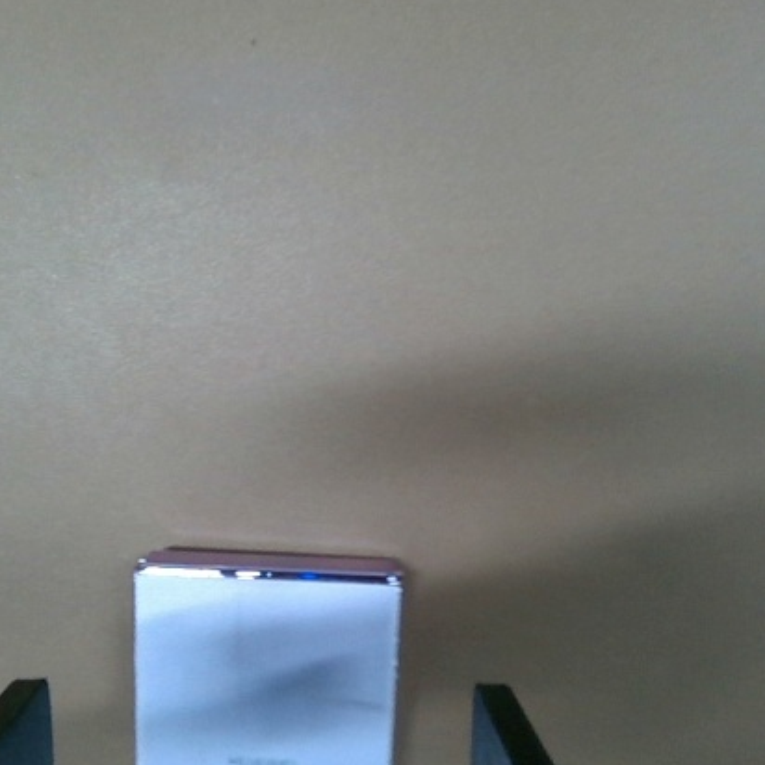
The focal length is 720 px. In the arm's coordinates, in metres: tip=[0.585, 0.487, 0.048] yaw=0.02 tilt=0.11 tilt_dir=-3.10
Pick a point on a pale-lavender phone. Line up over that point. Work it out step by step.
Pale-lavender phone: pixel (268, 697)
Where the gripper would land: (290, 640)
Offset right in the image ≈ -0.006 m
Offset up in the image ≈ -0.017 m
Image right, in the arm's axes = (cos(yaw), sin(yaw)) = (cos(0.02), sin(0.02)) = (1.000, 0.020)
Image up, in the arm's axes = (-sin(yaw), cos(yaw)) = (-0.020, 1.000)
Move = offset right · image right + offset up · image up = -0.006 · (1.000, 0.020) + (-0.017) · (-0.020, 1.000) = (-0.006, -0.017) m
Goal = tip + move = (0.585, 0.487) + (-0.006, -0.017) = (0.579, 0.470) m
Length of the move = √((-0.006)² + (-0.017)²) = 0.018 m
Already lined up (within 0.02 m)? 0.018 < 0.02, so yes
